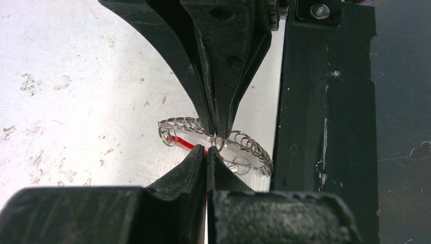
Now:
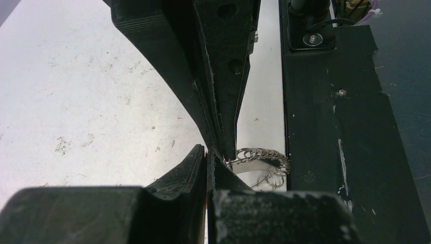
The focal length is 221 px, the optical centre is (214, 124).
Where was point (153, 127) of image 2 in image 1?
[142, 79]
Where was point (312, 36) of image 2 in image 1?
[321, 8]
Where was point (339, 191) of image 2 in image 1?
[316, 164]
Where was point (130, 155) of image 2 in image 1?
[115, 106]
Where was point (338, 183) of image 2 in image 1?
[317, 158]
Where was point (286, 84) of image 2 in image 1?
[286, 55]
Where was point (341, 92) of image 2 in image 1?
[335, 73]
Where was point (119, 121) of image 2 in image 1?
[101, 65]
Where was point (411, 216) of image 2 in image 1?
[368, 190]
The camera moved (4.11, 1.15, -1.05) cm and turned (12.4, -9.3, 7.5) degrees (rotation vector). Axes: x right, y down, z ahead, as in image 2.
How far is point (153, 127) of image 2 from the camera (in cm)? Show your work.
Match in image 1: (142, 79)
Lens distortion: small
Corrected for the turn = (142, 79) rotated by (-12.4, 9.3, -7.5) degrees = (179, 135)
Disparity in x = 179 − 153 = 26 px
Pixels from centre = 179 − 214 = -35 px
Depth = (focal length × move right − pixels from centre × move ahead) / disparity = (221 × 4.11 − (-35) × (-1.05)) / 26 = (908.31 − 36.75) / 26 = 871.56 / 26 = 33.5 cm
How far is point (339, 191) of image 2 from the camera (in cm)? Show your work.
Match in image 1: (316, 164)
Lens distortion: small
Corrected for the turn = (316, 164) rotated by (-12.4, 9.3, -7.5) degrees = (381, 204)
Disparity in x = 381 − 339 = 42 px
Pixels from centre = 381 − 214 = 167 px
Depth = (focal length × move right − pixels from centre × move ahead) / disparity = (221 × 4.11 − 167 × (-1.05)) / 42 = (908.31 − (-175.35)) / 42 = 1083.66 / 42 = 25.8 cm
